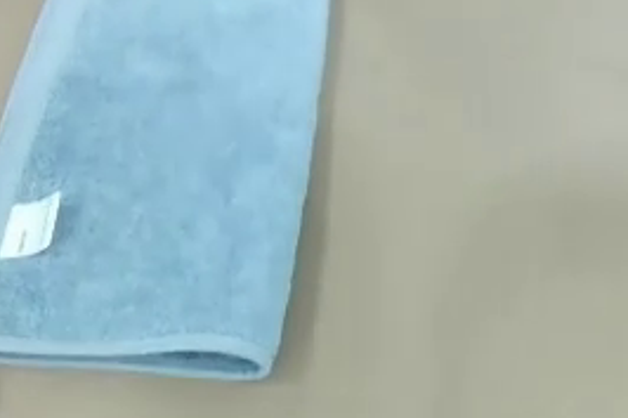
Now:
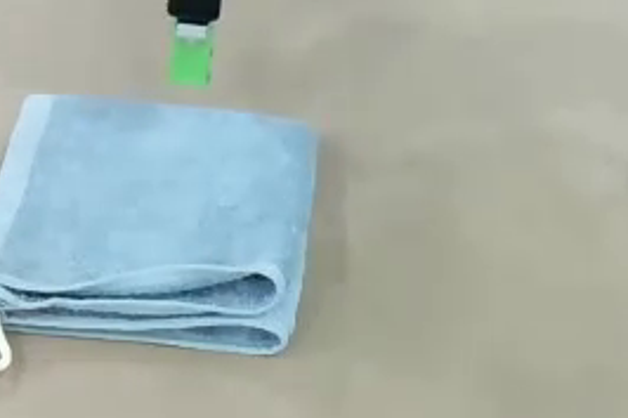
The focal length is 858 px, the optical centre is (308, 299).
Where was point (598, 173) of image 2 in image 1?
out of view
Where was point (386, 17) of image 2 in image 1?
out of view
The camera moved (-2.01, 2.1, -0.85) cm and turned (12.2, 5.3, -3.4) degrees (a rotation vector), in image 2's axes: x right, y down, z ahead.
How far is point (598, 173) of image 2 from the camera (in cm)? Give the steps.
In image 1: out of view, so can't triangulate
Estimated depth ≈ 55.9 cm
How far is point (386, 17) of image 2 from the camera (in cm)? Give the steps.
In image 1: out of view, so can't triangulate
Estimated depth ≈ 66.2 cm
